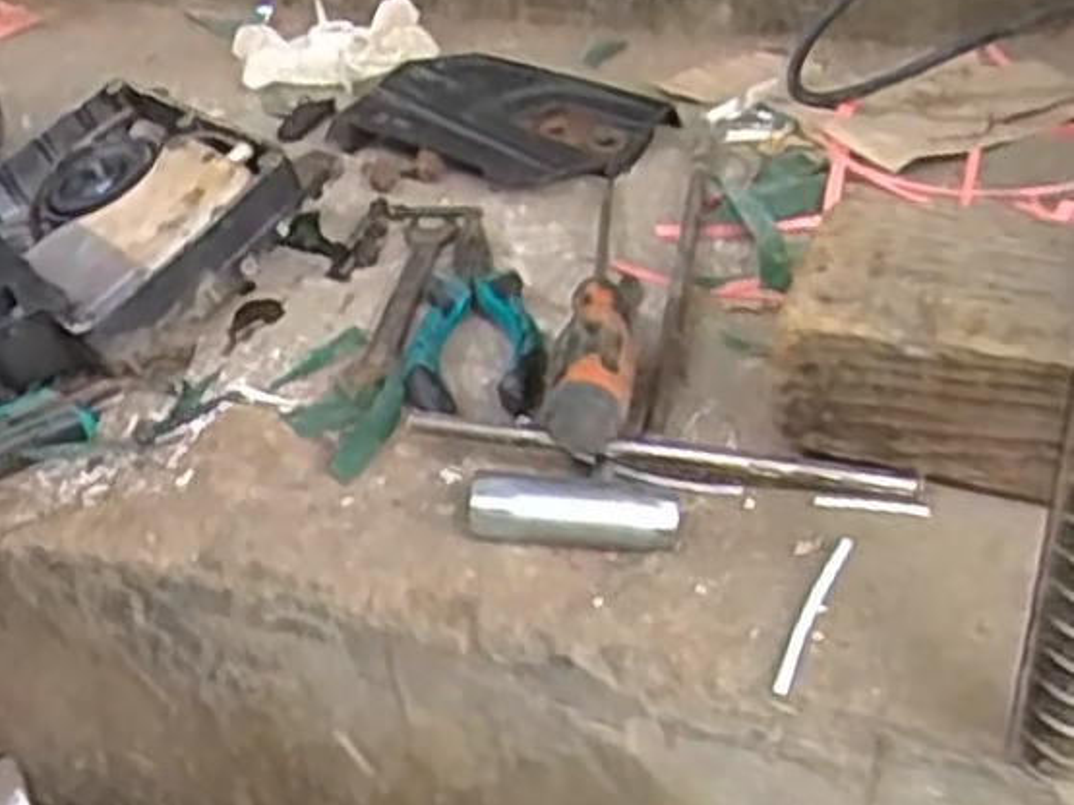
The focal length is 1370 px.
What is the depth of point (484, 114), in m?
0.737
